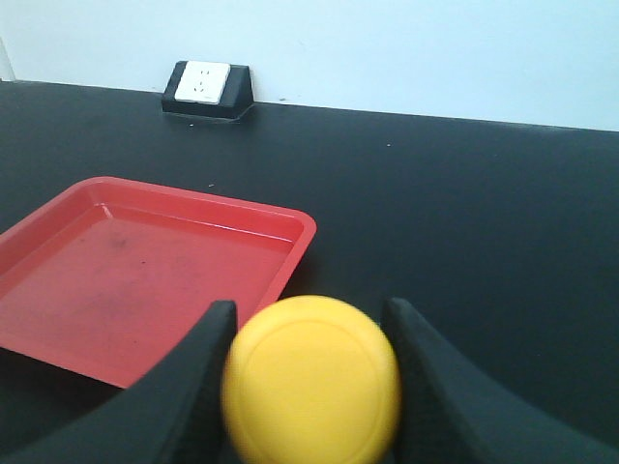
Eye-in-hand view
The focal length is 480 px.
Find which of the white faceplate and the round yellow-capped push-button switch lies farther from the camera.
the white faceplate
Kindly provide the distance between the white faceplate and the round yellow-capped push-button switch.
852 mm
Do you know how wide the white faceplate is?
87 mm
